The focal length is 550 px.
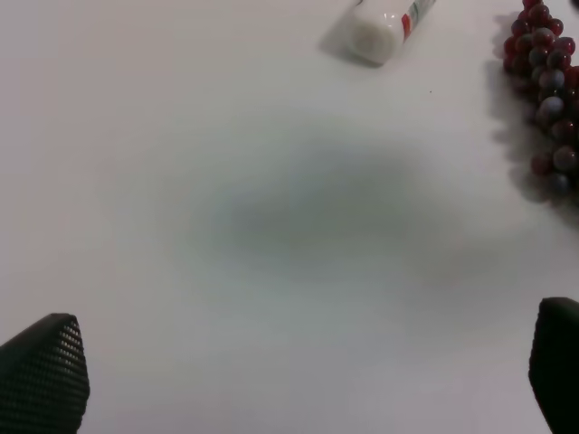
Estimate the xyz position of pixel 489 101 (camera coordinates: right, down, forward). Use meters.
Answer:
(0.180, -0.107, 0.508)

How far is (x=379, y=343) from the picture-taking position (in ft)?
1.236

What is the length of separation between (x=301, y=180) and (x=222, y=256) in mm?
94

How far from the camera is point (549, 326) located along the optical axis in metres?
0.112

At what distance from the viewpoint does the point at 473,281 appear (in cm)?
40.5

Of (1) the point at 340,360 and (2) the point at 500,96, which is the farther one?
(2) the point at 500,96

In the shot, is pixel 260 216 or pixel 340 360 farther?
pixel 260 216

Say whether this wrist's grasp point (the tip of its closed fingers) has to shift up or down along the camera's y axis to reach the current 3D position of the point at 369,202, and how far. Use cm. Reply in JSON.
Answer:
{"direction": "up", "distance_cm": 4.0}

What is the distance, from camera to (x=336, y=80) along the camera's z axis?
515 millimetres

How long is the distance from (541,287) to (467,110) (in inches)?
6.98

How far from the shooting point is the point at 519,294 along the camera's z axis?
0.401 m

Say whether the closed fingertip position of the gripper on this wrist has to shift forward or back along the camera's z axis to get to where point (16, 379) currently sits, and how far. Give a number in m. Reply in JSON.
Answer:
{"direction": "back", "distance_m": 0.026}

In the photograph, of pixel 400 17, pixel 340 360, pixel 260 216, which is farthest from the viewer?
pixel 400 17

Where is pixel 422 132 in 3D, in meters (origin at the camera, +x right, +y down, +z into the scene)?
(0.114, -0.075, 0.484)

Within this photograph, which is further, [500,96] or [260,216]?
[500,96]

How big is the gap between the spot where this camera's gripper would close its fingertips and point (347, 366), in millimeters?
259

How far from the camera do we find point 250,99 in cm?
49.7

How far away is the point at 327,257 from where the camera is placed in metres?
0.412

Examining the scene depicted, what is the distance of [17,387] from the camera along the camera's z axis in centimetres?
9.4

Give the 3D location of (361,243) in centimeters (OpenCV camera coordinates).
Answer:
(5.3, 1.9, 41.9)

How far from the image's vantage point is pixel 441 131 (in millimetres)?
485

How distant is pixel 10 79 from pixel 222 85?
18.7cm

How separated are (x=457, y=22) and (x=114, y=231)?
398 millimetres

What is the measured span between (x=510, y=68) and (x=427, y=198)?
17.4cm

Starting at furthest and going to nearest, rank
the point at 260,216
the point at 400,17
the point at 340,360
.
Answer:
the point at 400,17 > the point at 260,216 > the point at 340,360

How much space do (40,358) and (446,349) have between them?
1.049ft

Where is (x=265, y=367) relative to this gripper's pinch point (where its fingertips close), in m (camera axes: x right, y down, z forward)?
(-0.021, 0.070, 0.244)
